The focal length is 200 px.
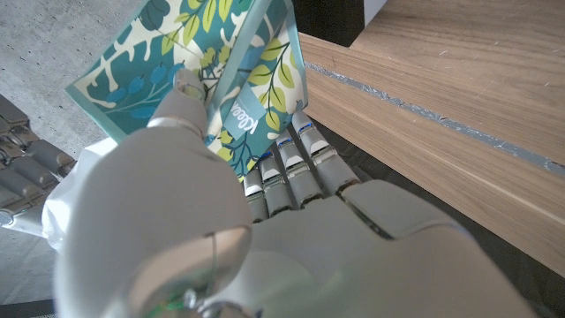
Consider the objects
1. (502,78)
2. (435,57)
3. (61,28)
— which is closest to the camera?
(502,78)

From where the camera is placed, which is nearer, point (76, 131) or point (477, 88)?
point (477, 88)

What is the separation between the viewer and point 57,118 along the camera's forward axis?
0.775 metres

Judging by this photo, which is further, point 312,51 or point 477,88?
point 312,51

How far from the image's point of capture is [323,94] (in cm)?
51.2

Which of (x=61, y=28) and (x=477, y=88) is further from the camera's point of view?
(x=61, y=28)

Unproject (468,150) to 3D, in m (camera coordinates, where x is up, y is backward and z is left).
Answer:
(0.018, -0.297, -0.285)

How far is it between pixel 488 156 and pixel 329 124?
38.9cm

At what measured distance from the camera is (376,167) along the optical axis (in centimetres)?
55.3

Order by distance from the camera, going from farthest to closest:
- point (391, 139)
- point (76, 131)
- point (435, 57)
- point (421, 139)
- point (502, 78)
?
point (76, 131) → point (391, 139) → point (421, 139) → point (435, 57) → point (502, 78)

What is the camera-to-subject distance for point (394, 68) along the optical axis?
0.284 m

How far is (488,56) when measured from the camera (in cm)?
19.0

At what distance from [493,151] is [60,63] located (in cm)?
120.0

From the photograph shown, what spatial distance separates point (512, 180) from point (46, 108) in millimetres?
1307

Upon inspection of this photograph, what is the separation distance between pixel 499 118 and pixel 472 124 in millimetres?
30

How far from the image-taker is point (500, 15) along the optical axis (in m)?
0.163

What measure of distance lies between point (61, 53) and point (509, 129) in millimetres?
1179

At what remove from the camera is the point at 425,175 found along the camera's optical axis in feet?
1.436

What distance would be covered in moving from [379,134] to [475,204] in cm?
21.4

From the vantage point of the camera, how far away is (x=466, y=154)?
1.000ft

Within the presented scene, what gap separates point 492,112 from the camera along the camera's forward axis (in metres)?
0.229

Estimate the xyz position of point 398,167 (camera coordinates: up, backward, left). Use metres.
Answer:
(-0.009, -0.505, -0.308)

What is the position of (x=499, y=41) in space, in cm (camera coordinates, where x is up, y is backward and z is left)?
(10.0, -17.7, -19.7)
